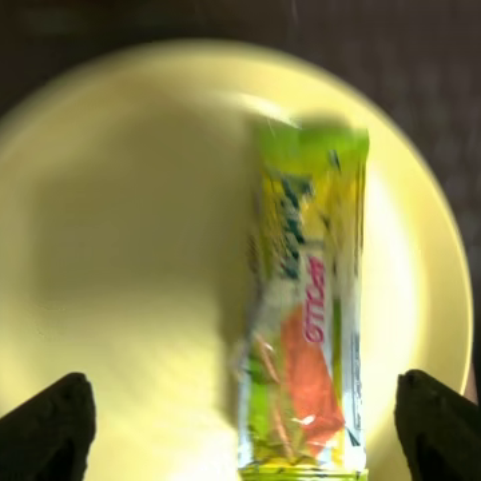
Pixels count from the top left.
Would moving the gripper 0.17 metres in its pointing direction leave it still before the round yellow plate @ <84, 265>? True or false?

False

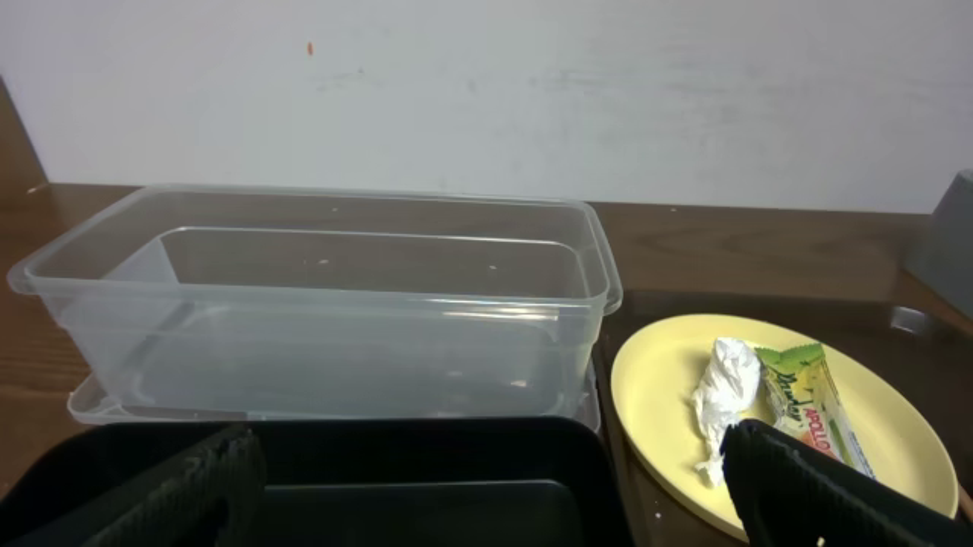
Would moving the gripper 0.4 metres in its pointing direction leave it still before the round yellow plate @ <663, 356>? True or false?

False

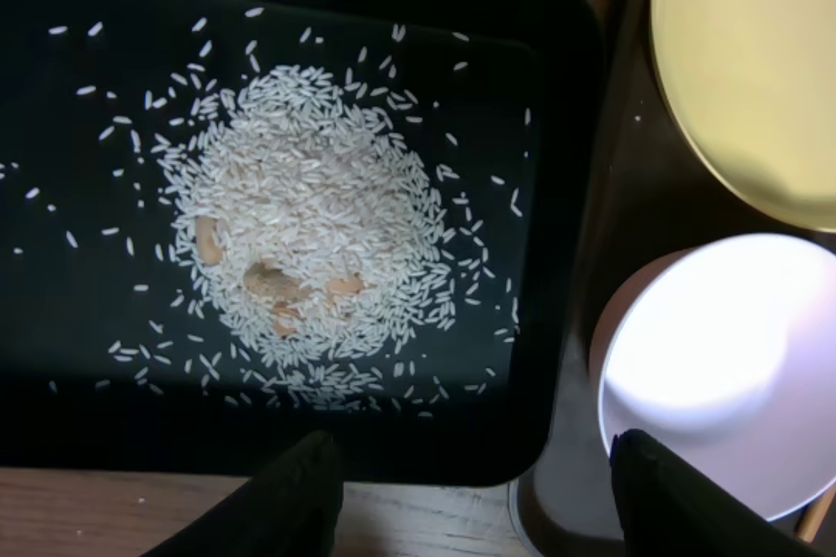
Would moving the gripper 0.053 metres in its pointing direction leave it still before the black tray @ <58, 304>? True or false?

True

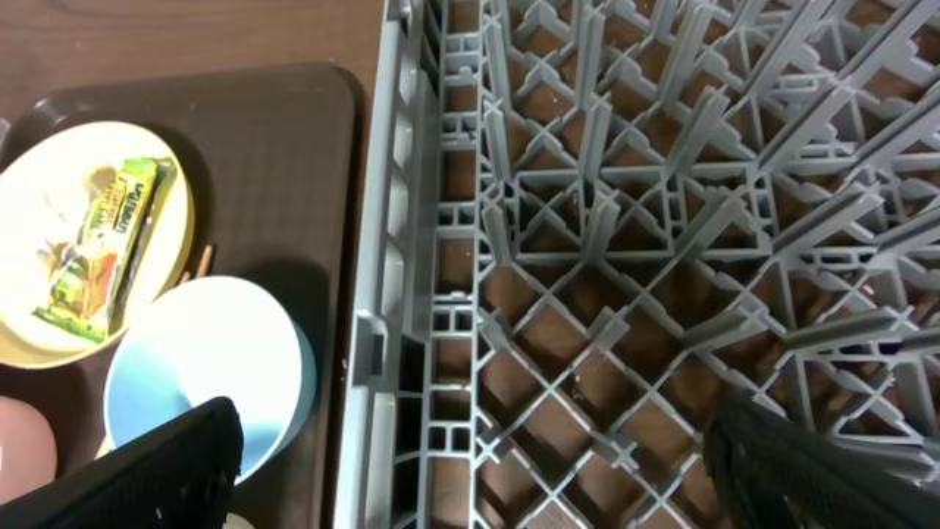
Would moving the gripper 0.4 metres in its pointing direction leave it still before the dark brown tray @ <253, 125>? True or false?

False

